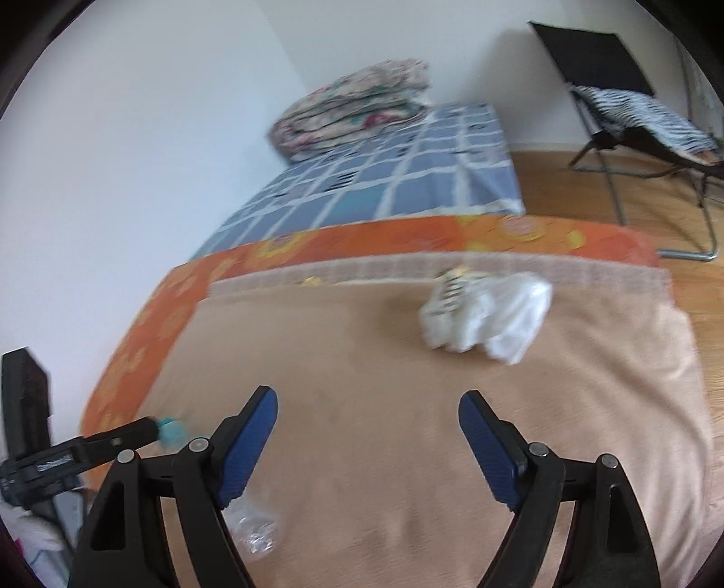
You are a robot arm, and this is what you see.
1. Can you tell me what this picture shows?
A robot gripper faces a tan cloth with a crumpled white item on it, with a blue checked surface, a folded floral quilt and a black folding chair behind.
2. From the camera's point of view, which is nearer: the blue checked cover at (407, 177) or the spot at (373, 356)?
The spot at (373, 356).
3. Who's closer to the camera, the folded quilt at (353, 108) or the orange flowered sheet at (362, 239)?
The orange flowered sheet.
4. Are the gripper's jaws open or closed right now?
The gripper is open.
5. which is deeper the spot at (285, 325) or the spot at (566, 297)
The spot at (285, 325).
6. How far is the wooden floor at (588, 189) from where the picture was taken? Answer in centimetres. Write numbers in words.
Seventy-seven centimetres.
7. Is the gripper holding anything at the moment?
No, nothing
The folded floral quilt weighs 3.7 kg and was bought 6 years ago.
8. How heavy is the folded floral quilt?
3.7 kg
